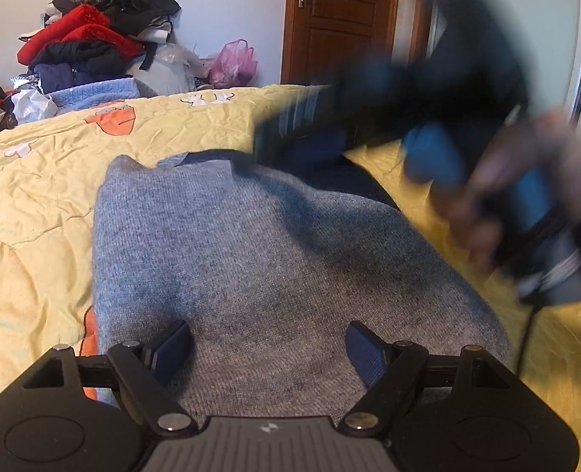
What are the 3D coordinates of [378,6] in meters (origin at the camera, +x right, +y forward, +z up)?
(0.744, 2.029, 1.873)

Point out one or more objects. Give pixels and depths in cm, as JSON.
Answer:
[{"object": "grey-blue knitted garment", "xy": [255, 257], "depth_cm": 16.7}, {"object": "pink plastic bag", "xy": [234, 64], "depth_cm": 184.8}, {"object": "yellow flowered bedspread", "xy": [8, 223], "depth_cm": 22.2}, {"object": "brown wooden door", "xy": [340, 23], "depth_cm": 208.0}]

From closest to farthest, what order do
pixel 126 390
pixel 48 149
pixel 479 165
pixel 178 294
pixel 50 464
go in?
pixel 50 464, pixel 126 390, pixel 479 165, pixel 178 294, pixel 48 149

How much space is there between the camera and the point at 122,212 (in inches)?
6.90

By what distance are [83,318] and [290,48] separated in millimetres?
2457

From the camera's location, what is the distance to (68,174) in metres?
0.306

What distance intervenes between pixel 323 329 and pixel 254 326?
0.032 metres

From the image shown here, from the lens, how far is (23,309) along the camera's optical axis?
0.157 meters

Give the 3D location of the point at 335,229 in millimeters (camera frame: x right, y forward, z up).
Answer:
(27, 190, 4)

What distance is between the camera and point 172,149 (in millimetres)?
375

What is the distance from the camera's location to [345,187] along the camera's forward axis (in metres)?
0.227

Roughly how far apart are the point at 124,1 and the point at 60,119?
59.21 inches

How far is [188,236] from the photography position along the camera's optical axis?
170 millimetres

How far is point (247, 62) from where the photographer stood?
6.251 ft

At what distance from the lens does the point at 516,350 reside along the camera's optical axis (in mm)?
172

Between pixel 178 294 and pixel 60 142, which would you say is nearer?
pixel 178 294

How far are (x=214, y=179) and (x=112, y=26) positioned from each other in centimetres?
179.2

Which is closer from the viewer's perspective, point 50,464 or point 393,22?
point 50,464
